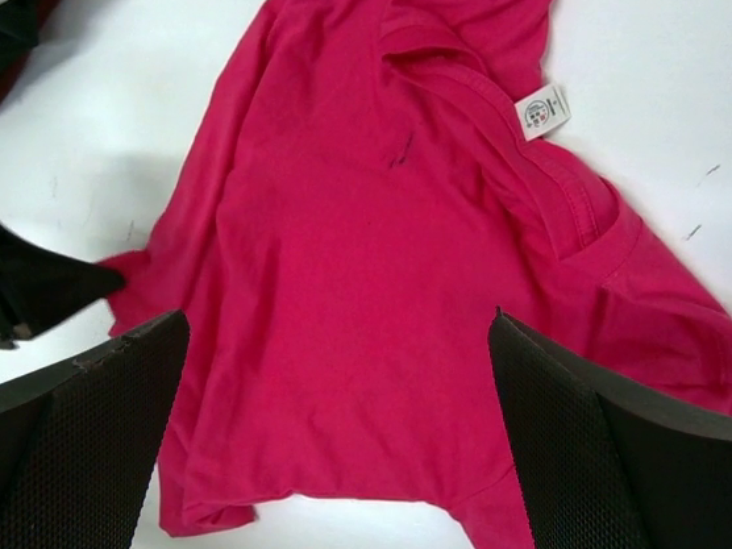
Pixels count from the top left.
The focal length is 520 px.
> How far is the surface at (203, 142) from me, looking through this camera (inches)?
The surface at (203, 142) appears at a camera distance of 15.9 in.
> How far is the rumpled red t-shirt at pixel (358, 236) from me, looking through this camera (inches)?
The rumpled red t-shirt at pixel (358, 236) appears at a camera distance of 14.6 in.
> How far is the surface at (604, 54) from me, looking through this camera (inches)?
The surface at (604, 54) appears at a camera distance of 12.1 in.
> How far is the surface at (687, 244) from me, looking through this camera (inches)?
The surface at (687, 244) appears at a camera distance of 11.7 in.
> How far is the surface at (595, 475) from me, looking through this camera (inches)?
The surface at (595, 475) appears at a camera distance of 3.4 in.
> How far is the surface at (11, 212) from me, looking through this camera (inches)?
The surface at (11, 212) appears at a camera distance of 20.2 in.
